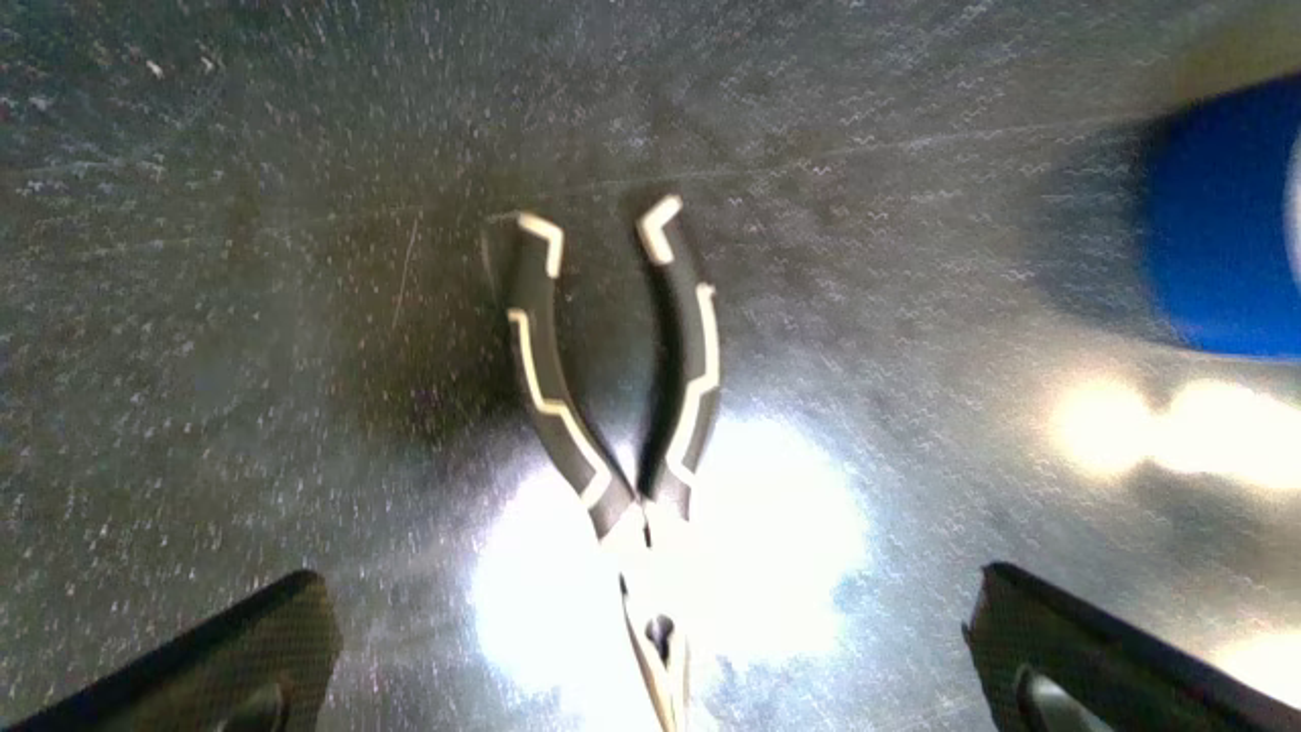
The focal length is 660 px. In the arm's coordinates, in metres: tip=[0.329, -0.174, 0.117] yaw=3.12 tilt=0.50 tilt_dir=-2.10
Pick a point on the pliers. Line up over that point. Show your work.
Pliers: at (553, 395)
Spot straight below the gripper: (573, 483)
Offset right in the picture ~ -0.006 m
Offset up in the picture ~ 0.025 m
Picture right, in the arm's axes = (cos(yaw), sin(yaw)) = (cos(3.12), sin(3.12)) = (-1.000, 0.022)
Picture up, in the arm's axes = (-sin(yaw), cos(yaw)) = (-0.022, -1.000)
Move = offset right * picture right + offset up * picture up = -0.006 * (-1.000, 0.022) + 0.025 * (-0.022, -1.000) = (0.005, -0.025) m
Goal = tip + move = (0.329, -0.174) + (0.005, -0.025) = (0.334, -0.199) m
Distance to move = sqrt(0.005**2 + (-0.025)**2) = 0.025 m
Already lined up (within 0.02 m)? 0.025 >= 0.02, so no
